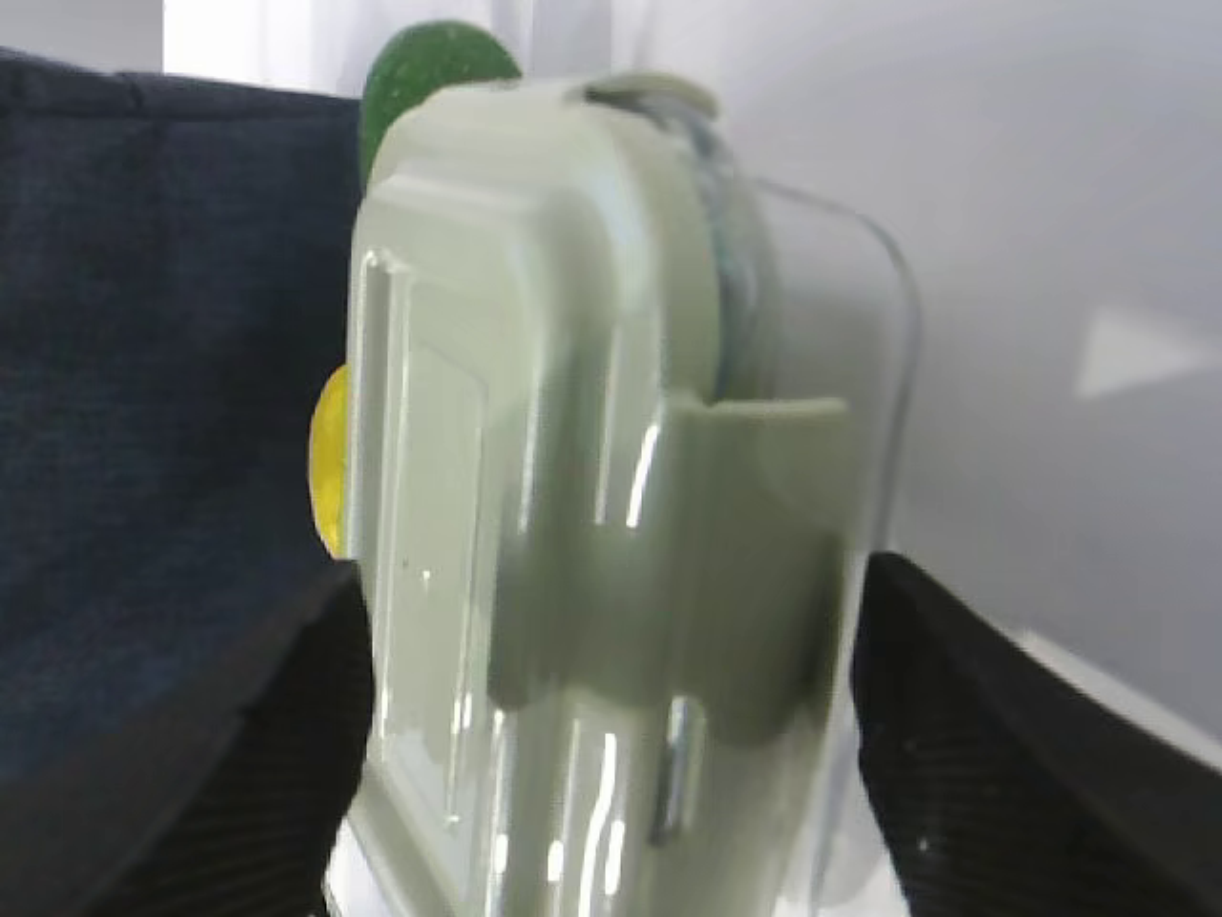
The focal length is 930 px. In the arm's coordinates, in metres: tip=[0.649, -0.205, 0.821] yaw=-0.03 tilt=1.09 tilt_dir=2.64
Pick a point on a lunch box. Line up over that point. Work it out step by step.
Lunch box: at (573, 514)
Where the gripper would land: (606, 620)
Gap right in the picture ≈ 0.013 m (measured in the arm's xy plane; from this camera angle, the point appears left of the landing spot)
Gap up in the picture ≈ 0.016 m
Picture right, in the arm's axes = (cos(yaw), sin(yaw)) = (cos(-0.03), sin(-0.03)) = (1.000, -0.030)
Picture up, in the arm's axes = (-sin(yaw), cos(yaw)) = (0.030, 1.000)
Move = gap right × picture right + gap up × picture up = 0.013 × (1.000, -0.030) + 0.016 × (0.030, 1.000) = (0.013, 0.016) m
New position = tip + move = (0.649, -0.205) + (0.013, 0.016) = (0.662, -0.189) m
Length of the move = √(0.013² + 0.016²) = 0.021 m
Lined up before the move (within 0.02 m)? 0.021 ≥ 0.02, so no
